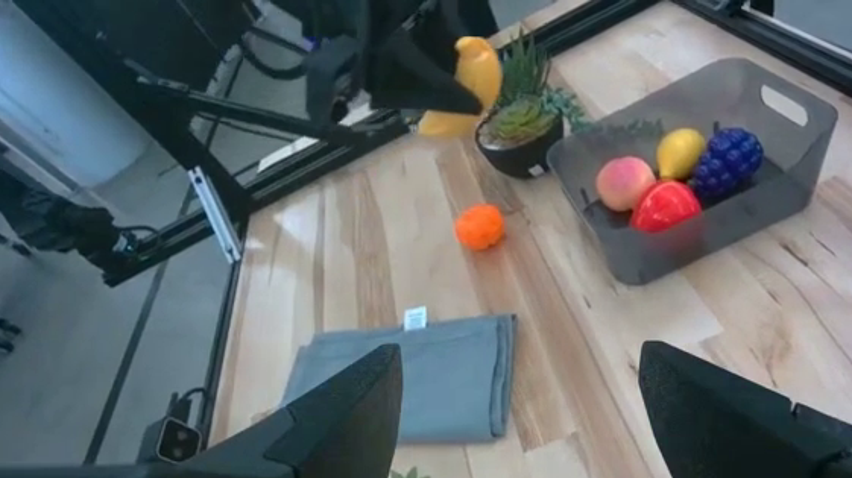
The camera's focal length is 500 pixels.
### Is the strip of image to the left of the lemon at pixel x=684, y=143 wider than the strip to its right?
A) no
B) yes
B

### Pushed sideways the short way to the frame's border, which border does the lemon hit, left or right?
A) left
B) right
B

